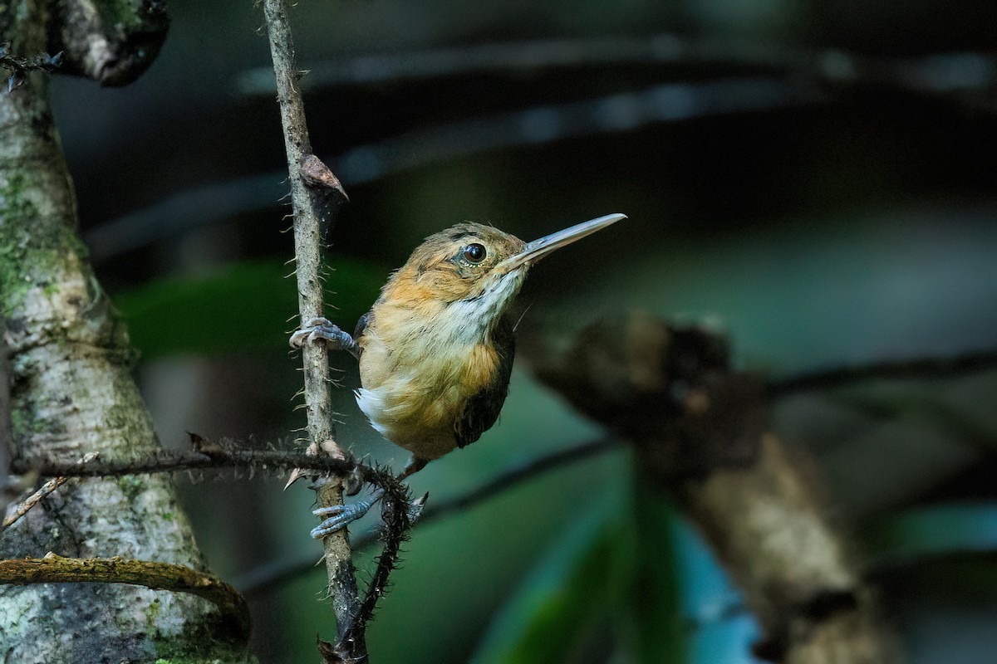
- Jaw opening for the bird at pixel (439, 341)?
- About 3.4 cm.
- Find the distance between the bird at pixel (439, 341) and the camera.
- About 28.4 cm.
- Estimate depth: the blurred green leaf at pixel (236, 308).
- About 32.6 cm.
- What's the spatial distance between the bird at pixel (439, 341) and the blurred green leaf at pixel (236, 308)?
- About 6.7 cm.
